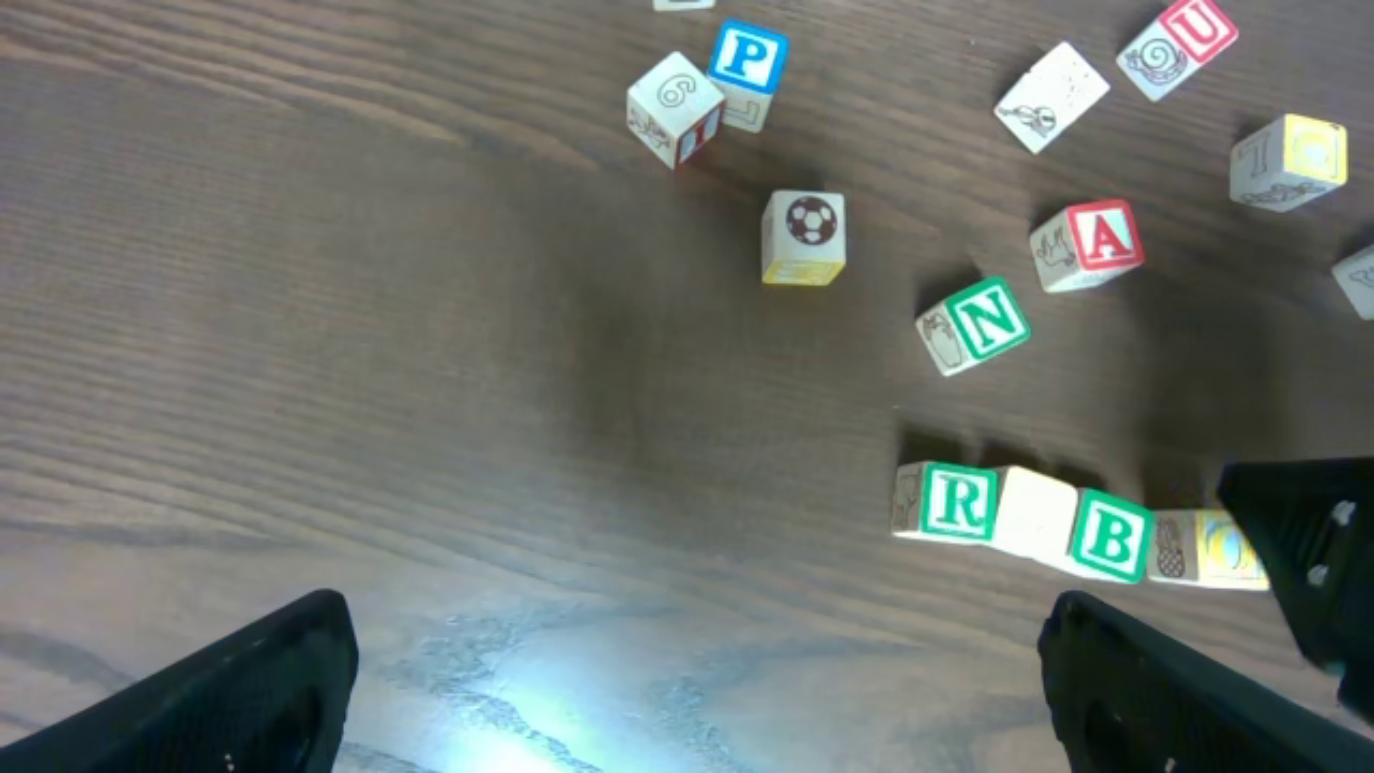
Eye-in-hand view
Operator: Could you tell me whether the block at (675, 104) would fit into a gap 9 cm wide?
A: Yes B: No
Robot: A
